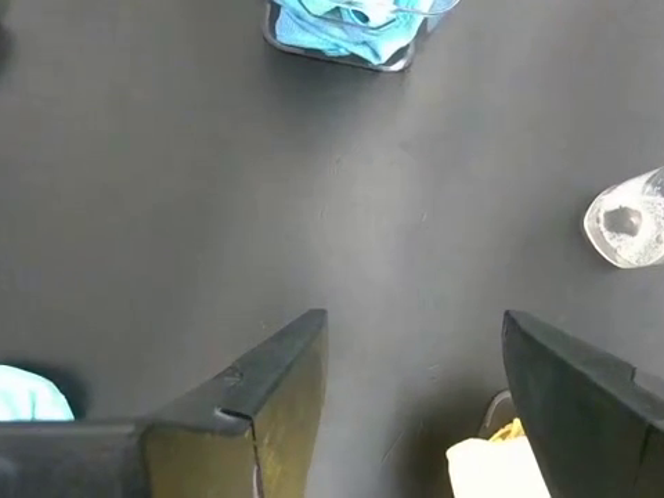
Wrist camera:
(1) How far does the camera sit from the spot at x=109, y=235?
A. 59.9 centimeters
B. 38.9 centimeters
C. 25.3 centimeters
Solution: B
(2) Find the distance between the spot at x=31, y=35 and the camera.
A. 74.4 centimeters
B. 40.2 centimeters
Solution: B
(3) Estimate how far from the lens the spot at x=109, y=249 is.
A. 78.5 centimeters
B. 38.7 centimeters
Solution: B
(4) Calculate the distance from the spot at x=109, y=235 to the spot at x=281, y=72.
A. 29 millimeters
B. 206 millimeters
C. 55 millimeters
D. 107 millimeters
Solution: B
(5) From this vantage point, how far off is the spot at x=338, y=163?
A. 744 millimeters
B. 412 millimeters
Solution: B
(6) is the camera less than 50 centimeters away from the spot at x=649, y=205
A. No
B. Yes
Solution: B
